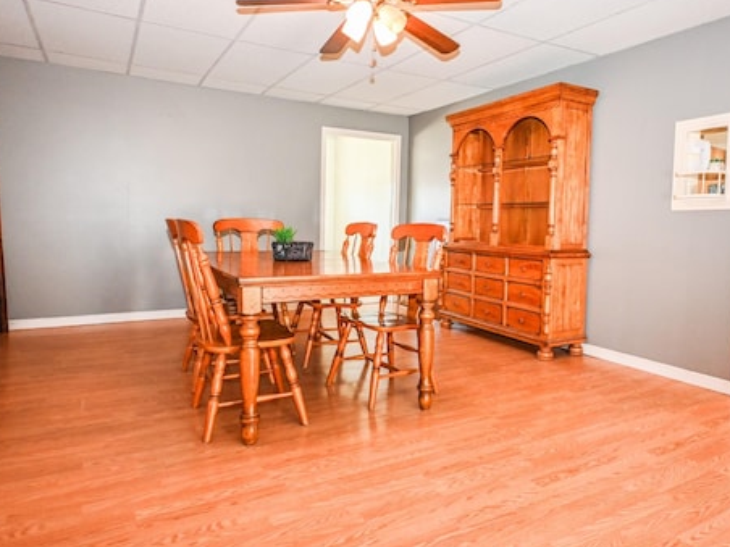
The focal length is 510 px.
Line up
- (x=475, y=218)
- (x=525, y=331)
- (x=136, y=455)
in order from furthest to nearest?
(x=475, y=218) > (x=525, y=331) > (x=136, y=455)

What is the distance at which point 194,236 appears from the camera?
2.39m

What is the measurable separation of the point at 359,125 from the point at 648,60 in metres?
3.55

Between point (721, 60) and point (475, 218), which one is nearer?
point (721, 60)

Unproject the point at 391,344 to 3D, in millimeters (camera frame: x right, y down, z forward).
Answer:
(183, 453, 3278)

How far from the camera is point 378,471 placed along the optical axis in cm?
220

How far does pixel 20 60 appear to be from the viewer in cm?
481

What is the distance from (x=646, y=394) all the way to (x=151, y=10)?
4.09m

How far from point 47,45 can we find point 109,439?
137 inches

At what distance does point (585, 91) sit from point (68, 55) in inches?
173

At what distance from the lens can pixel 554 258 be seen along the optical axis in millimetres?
3848

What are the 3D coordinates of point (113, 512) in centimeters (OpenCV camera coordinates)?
(-89, 85, 195)

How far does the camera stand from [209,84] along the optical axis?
17.6 feet

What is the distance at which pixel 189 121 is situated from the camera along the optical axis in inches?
216

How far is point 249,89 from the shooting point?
217 inches

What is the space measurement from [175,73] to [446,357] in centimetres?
372

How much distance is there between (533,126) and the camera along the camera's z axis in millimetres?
4451

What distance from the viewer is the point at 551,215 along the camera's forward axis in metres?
3.89

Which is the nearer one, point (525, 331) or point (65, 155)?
point (525, 331)

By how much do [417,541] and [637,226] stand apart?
2991 millimetres

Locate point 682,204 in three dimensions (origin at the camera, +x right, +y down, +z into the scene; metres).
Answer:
(2.23, -0.49, 3.33)

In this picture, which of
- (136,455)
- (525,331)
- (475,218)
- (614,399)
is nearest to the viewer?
(136,455)

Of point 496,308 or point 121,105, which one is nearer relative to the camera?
point 496,308
